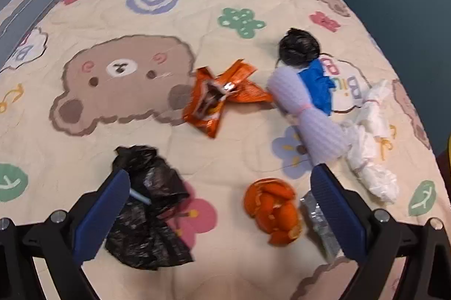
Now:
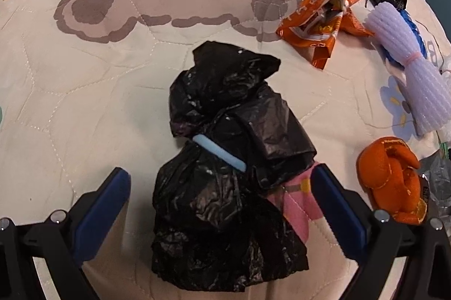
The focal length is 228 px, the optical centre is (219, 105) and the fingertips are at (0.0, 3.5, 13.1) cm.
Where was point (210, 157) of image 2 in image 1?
[130, 197]
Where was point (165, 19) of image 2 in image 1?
[114, 118]
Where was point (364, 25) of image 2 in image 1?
[266, 89]
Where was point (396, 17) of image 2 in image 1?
[288, 78]
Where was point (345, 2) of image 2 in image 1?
[226, 88]
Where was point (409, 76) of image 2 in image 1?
[300, 125]
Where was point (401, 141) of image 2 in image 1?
[276, 180]
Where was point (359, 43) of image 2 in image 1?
[257, 107]
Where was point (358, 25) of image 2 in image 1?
[258, 92]
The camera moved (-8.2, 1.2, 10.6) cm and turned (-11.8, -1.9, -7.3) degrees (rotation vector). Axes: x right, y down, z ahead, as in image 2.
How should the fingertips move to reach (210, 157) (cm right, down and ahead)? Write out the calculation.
Same point in image 1: (130, 197)
Lens distortion: too large to triangulate
Depth by eye: about 9.9 cm
Right of the camera = (x - centre x) * depth / focal length = (210 - 219) * 9.9 / 228 = -0.4 cm
Down from the camera = (y - centre y) * depth / focal length = (157 - 105) * 9.9 / 228 = 2.3 cm
Offset = (right, down, depth) - fingertips = (-0.4, 2.3, 9.9) - (0.0, 3.5, 13.1) = (-0.4, -1.2, -3.2) cm
Would the fingertips close on that exact spot? no
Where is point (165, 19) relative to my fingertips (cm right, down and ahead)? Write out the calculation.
Same point in image 1: (114, 118)
Lens distortion: too large to triangulate
Depth by eye: about 16.4 cm
Right of the camera: about -4.2 cm
Down from the camera: about -6.7 cm
Offset = (right, down, depth) - fingertips = (-4.2, -6.7, 16.4) - (0.0, 3.5, 13.1) = (-4.2, -10.2, 3.3) cm
Would the fingertips close on that exact spot? no
